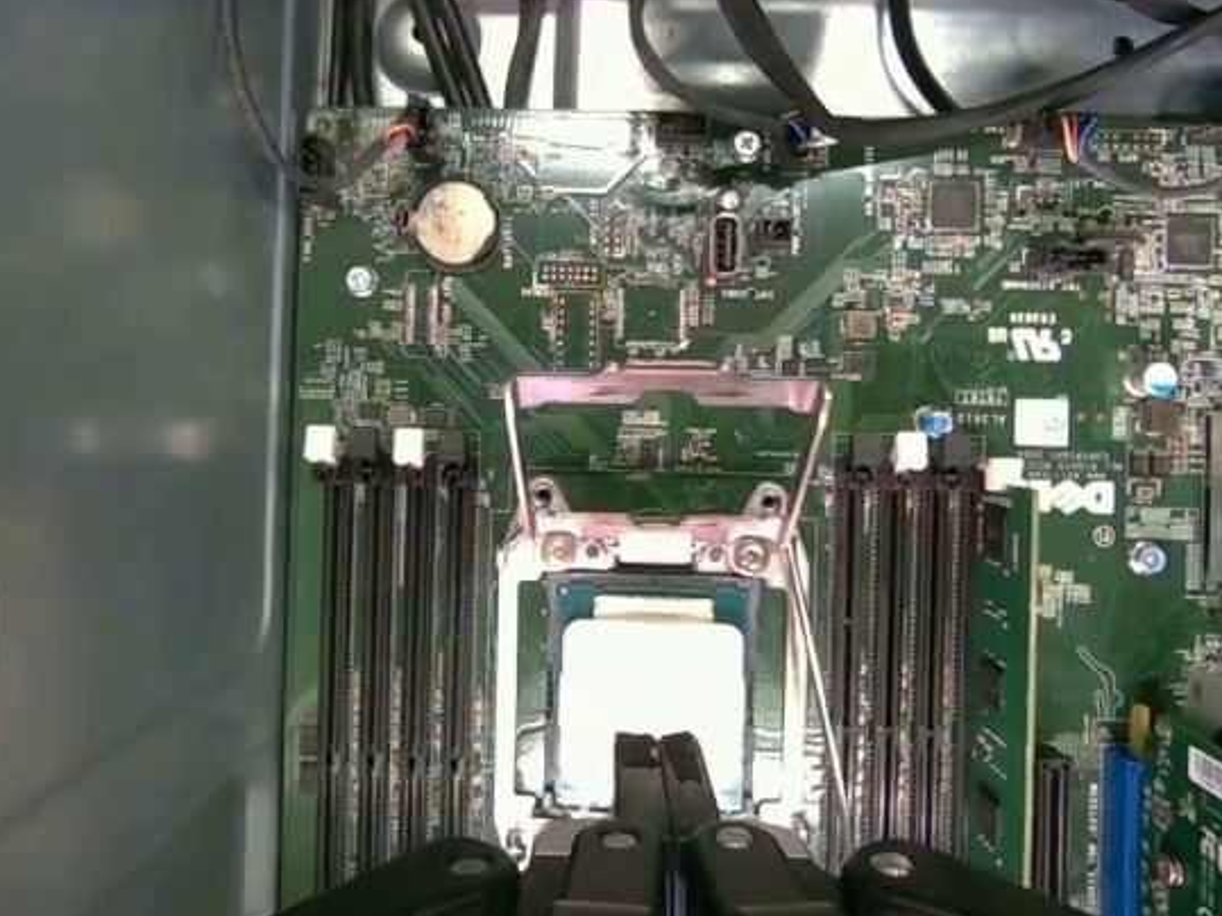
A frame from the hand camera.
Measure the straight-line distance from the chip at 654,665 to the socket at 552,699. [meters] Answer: 0.027m
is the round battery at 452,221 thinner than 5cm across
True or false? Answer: True.
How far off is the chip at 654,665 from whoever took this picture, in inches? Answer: Roughly 8.3in.
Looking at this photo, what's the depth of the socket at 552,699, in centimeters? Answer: 21.7cm from the camera.
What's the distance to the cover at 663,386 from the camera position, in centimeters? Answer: I'd say 22.1cm.
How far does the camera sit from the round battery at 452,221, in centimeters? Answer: The round battery at 452,221 sits about 21.7cm away.
